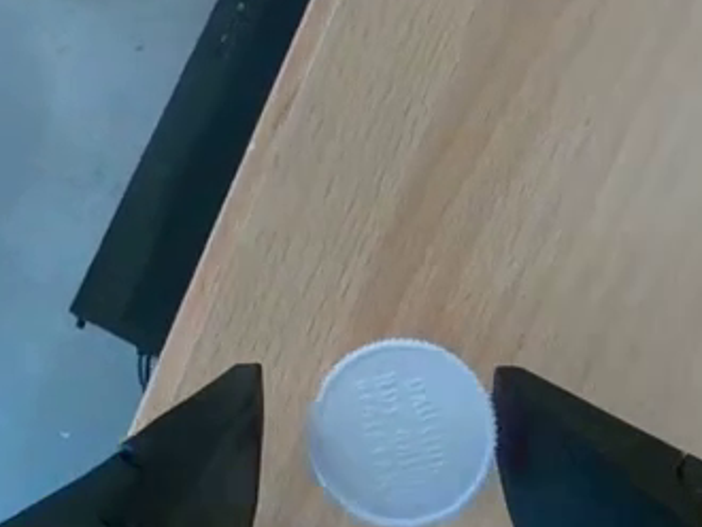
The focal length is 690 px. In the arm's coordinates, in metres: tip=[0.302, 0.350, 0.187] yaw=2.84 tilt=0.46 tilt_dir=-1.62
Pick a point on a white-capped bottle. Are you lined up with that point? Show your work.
White-capped bottle: at (403, 434)
Where the gripper would land: (391, 400)
Offset right in the image: about 0.003 m
Offset up in the image: about -0.002 m
Image right, in the arm's axes = (cos(yaw), sin(yaw)) = (cos(2.84), sin(2.84)) = (-0.955, 0.297)
Image up, in the arm's axes = (-sin(yaw), cos(yaw)) = (-0.297, -0.955)
Move = offset right * image right + offset up * image up = 0.003 * (-0.955, 0.297) + (-0.002) * (-0.297, -0.955) = (-0.002, 0.003) m
Goal = tip + move = (0.302, 0.350) + (-0.002, 0.003) = (0.300, 0.353) m
Length of the move = sqrt((-0.002)^2 + 0.003^2) = 0.004 m
Lined up (within 0.02 m)? 0.004 < 0.02, so yes
